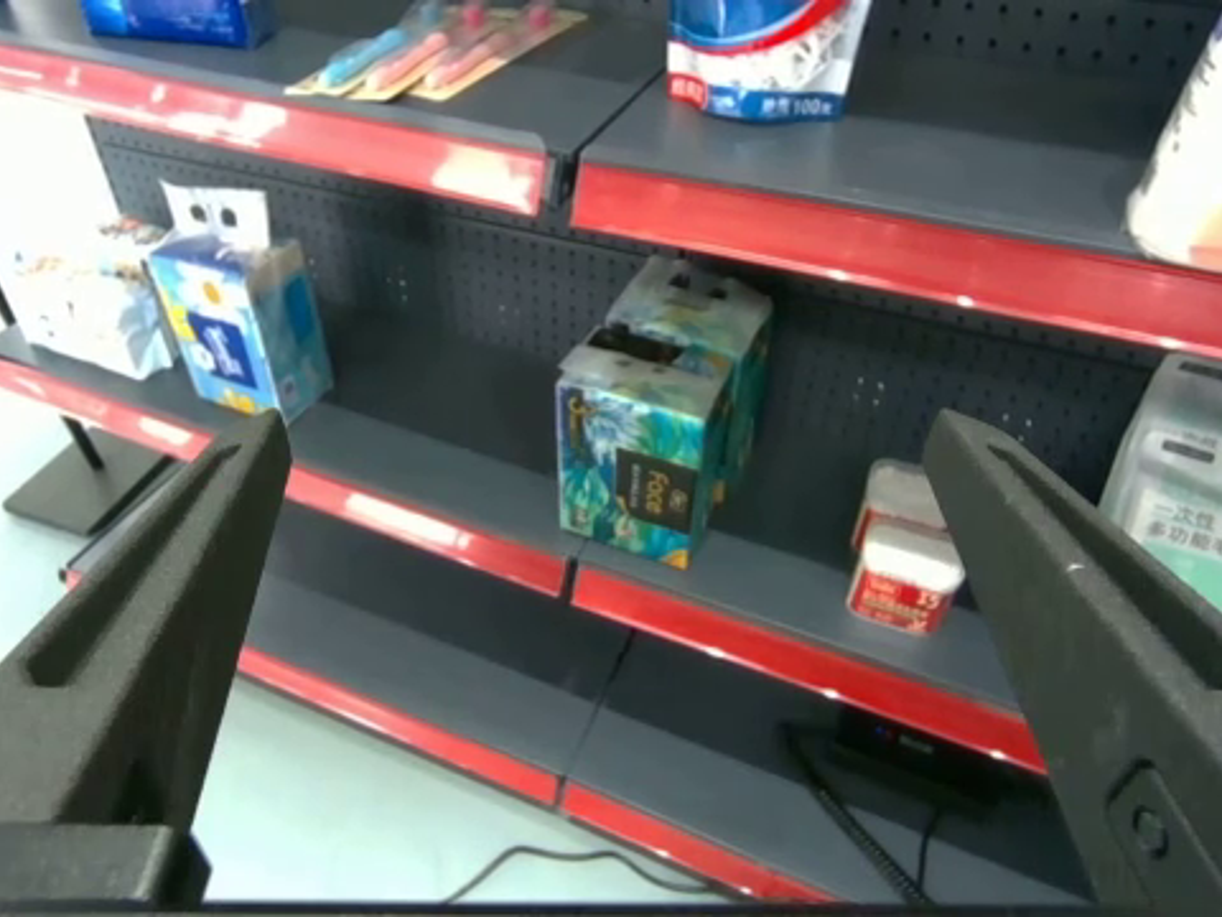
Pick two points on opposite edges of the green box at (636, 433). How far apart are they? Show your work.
True size ≈ 20.0 cm
Edges: (613, 543), (656, 339)
Size in the image = sqrt((656 - 613)^2 + (543 - 339)^2) = 208 px
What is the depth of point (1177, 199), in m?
0.408
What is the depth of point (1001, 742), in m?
0.673
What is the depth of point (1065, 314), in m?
0.438
